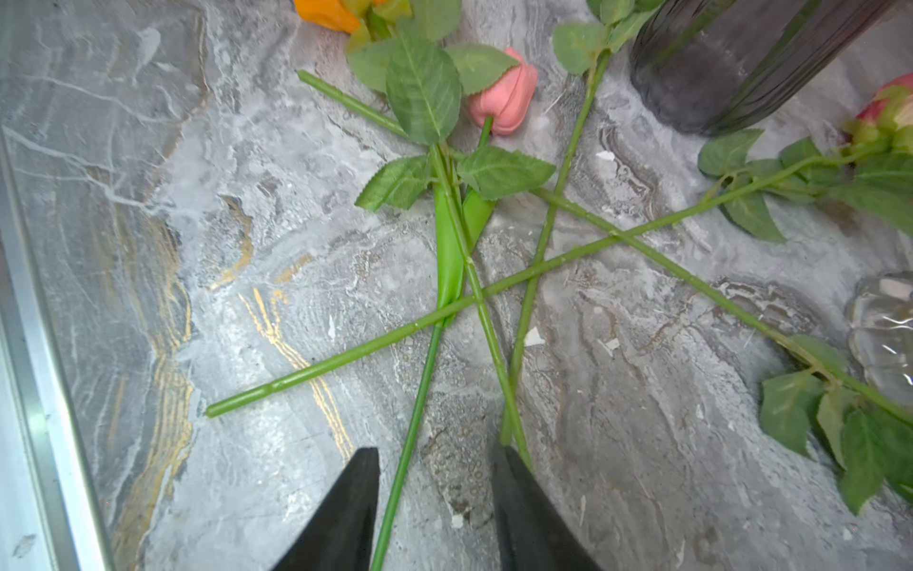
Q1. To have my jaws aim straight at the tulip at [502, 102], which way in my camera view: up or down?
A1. up

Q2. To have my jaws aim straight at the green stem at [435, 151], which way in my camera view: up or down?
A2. up

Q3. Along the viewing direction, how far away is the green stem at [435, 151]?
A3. approx. 183 millimetres

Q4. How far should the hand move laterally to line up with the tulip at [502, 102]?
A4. 36 millimetres right

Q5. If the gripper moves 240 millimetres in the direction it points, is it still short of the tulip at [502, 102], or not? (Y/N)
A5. N

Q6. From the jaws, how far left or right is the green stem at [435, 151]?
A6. 3 millimetres left

